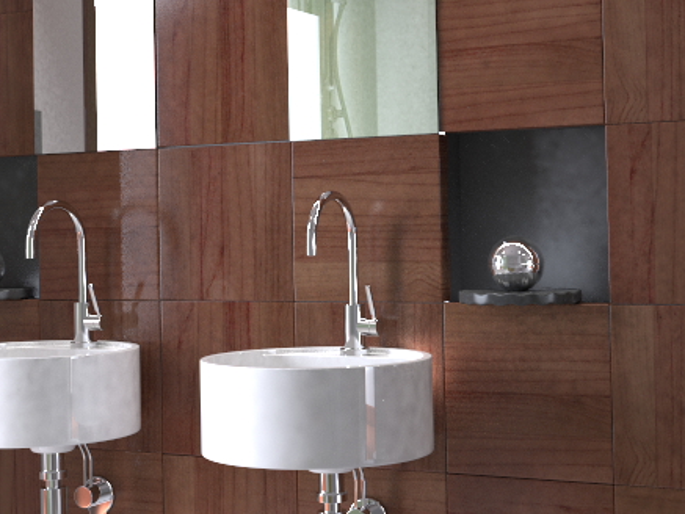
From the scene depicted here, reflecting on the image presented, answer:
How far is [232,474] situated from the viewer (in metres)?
2.82

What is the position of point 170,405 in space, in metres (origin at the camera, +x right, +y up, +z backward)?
(-0.36, -0.31, -2.89)

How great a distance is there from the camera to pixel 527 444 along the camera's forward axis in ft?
8.37

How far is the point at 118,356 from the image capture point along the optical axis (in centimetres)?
268

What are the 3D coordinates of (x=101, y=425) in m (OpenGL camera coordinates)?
(-0.46, -0.32, -2.64)

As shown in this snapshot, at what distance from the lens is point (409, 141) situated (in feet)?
8.64

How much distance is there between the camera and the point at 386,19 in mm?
2644

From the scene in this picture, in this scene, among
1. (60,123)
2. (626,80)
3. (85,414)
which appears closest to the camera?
(626,80)

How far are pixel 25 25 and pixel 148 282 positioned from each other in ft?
2.12

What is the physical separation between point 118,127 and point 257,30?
39cm

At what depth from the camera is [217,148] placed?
2.82 m

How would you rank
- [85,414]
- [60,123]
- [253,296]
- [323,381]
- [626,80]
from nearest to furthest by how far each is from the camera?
[323,381] < [626,80] < [85,414] < [253,296] < [60,123]

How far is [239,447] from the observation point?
2.34 meters

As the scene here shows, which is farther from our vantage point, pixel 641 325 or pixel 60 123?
pixel 60 123

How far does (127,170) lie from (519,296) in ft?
3.07

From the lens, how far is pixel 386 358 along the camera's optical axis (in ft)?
8.46

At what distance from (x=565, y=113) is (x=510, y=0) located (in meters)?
0.23

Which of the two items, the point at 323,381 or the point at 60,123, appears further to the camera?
the point at 60,123

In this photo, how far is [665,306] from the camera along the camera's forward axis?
2.43m

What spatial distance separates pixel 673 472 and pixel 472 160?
2.29 ft

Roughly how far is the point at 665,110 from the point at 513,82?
0.28 m

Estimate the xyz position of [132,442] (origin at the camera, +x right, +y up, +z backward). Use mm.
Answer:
(-442, -389, -2931)

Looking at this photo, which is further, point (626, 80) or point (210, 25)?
point (210, 25)
